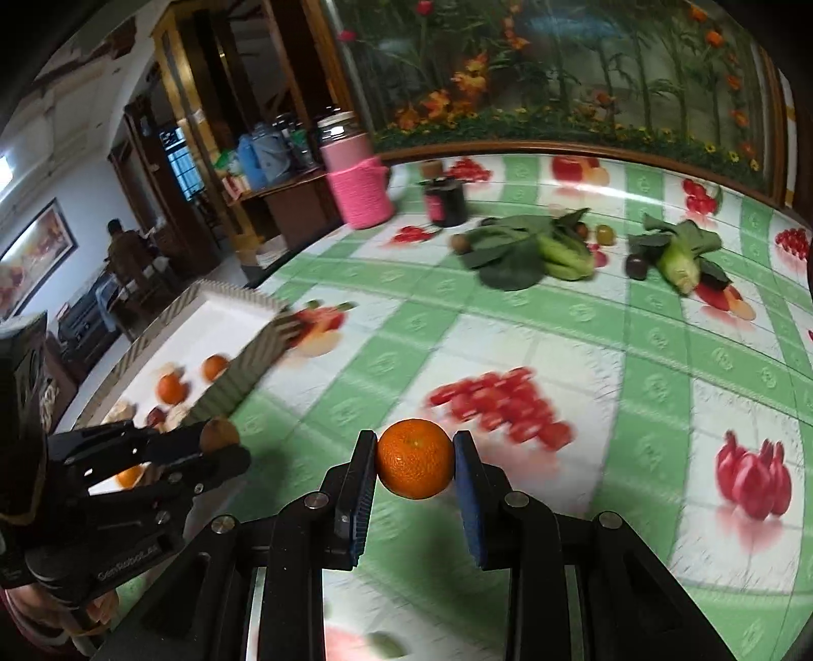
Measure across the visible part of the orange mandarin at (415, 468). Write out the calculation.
Real size: about 3.0 cm
Edges: (415, 418), (415, 500)
Size in pixels = 500 - 418 = 82 px
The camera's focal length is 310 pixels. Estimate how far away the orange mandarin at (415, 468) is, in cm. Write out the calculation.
Distance = focal length * real size / size in pixels = 310 * 3.0 / 82 = 11.3 cm
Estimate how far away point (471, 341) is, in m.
0.231
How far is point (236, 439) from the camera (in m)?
0.156
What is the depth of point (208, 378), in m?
0.240
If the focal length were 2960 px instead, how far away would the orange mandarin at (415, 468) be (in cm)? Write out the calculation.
Distance = focal length * real size / size in pixels = 2960 * 3.0 / 82 = 108.3 cm
